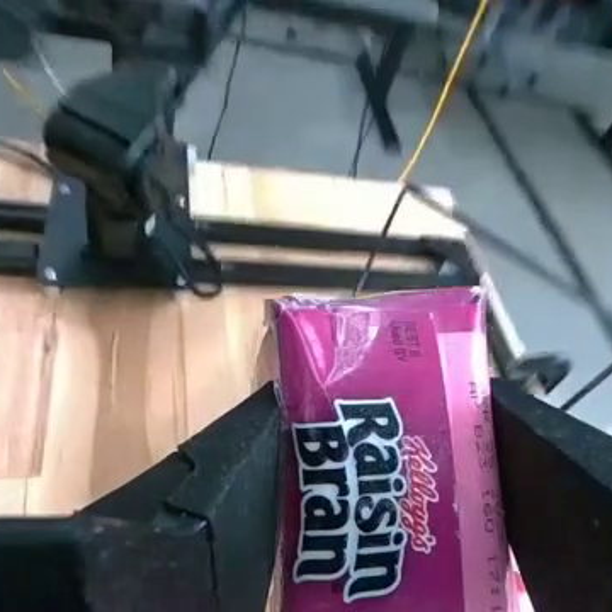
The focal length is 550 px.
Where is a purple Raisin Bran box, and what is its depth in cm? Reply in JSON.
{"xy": [391, 512], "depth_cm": 8.6}
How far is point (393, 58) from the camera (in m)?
2.591
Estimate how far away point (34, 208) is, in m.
0.496
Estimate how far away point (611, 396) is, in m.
1.869
